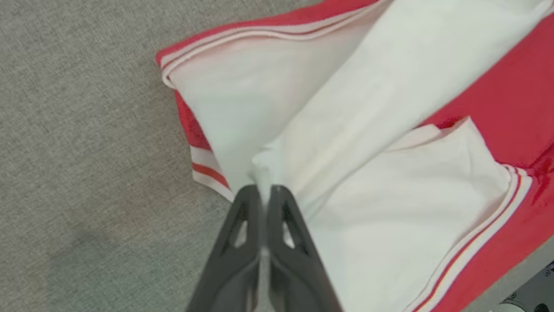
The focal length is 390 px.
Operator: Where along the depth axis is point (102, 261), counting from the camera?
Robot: 185 mm
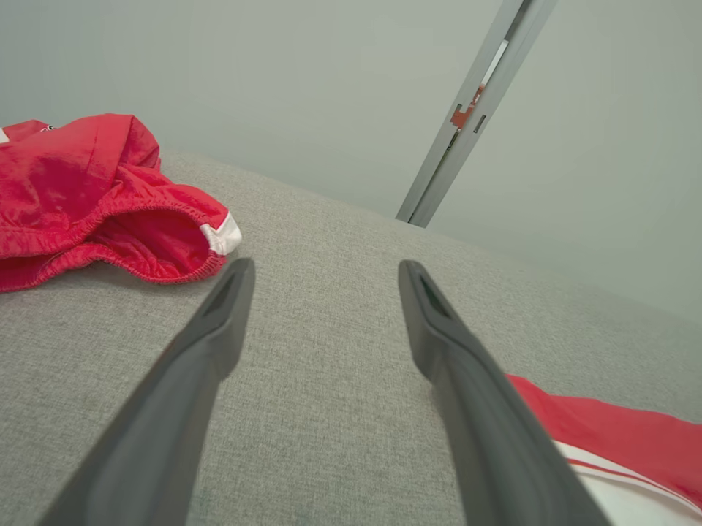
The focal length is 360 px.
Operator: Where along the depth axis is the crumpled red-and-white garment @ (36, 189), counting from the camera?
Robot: 191 mm
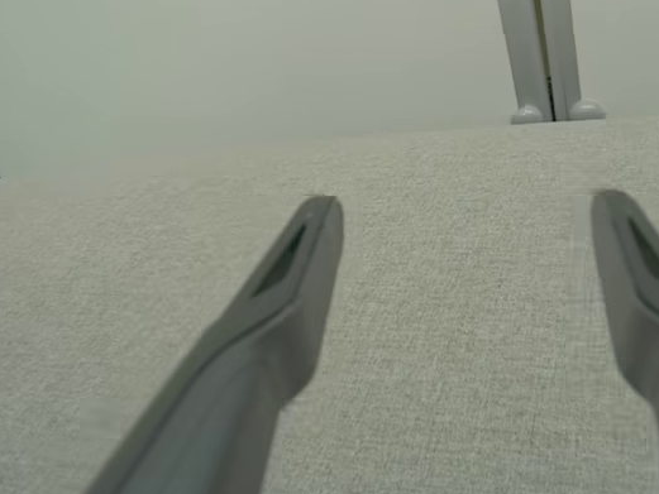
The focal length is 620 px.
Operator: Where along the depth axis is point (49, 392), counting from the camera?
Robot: 329 mm
